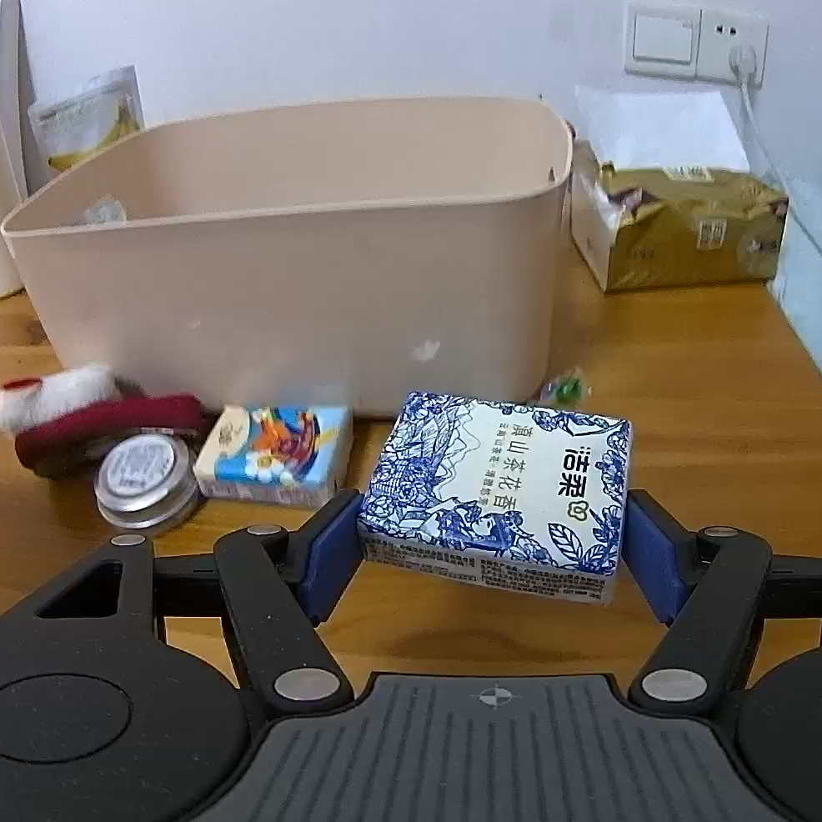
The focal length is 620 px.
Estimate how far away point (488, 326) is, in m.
0.259
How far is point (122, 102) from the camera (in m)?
0.500
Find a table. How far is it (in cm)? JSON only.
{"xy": [709, 441], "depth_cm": 28.7}
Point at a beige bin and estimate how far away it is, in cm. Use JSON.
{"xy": [301, 283], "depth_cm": 23.9}
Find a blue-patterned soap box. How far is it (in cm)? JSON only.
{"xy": [497, 497], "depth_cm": 12.9}
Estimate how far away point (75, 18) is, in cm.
57.5
